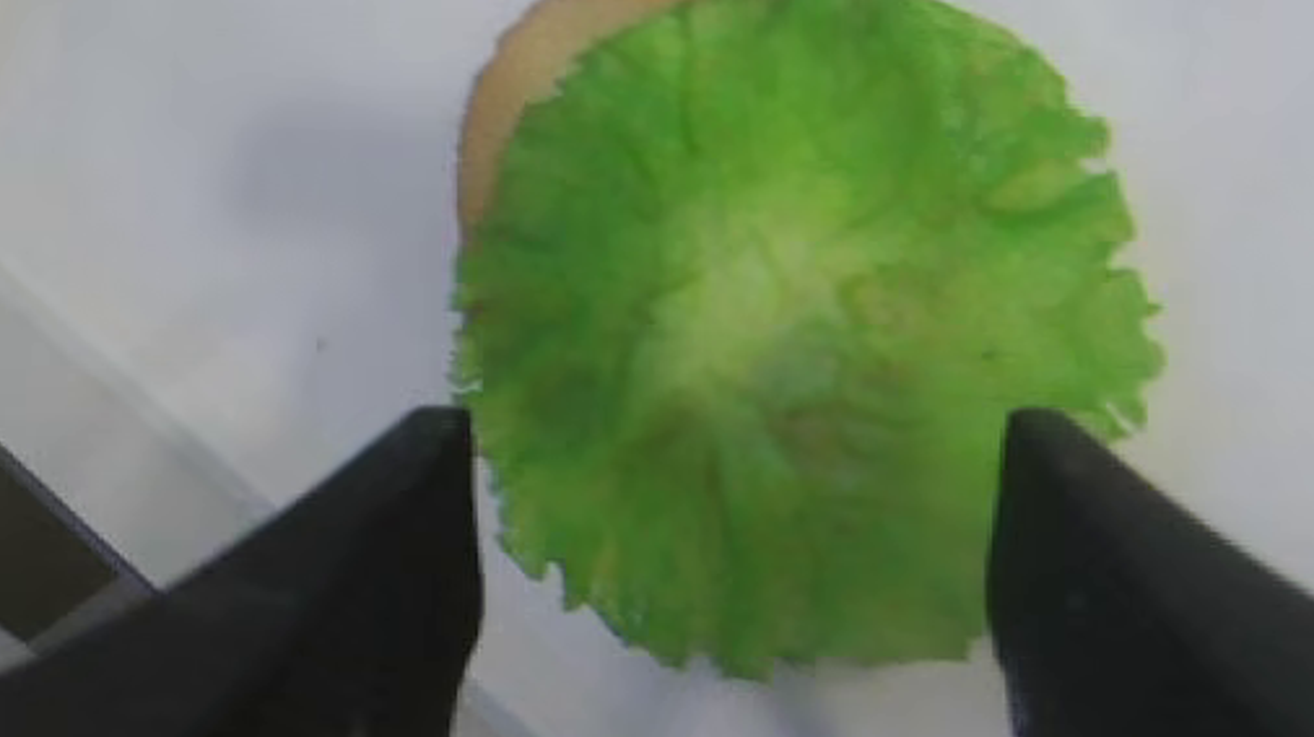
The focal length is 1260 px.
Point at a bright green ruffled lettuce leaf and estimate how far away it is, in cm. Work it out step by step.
Position in the image: (803, 232)
Opposite edges: (579, 603), (1007, 35)
Apparent span = sqrt((1007 - 579)^2 + (603 - 35)^2) = 711 px
True span: about 11.7 cm
Depth = focal length * true span / apparent span = 1260 * 11.7 / 711 = 20.7 cm
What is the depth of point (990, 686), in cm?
21.7
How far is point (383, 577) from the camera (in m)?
0.101
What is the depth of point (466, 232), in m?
0.225
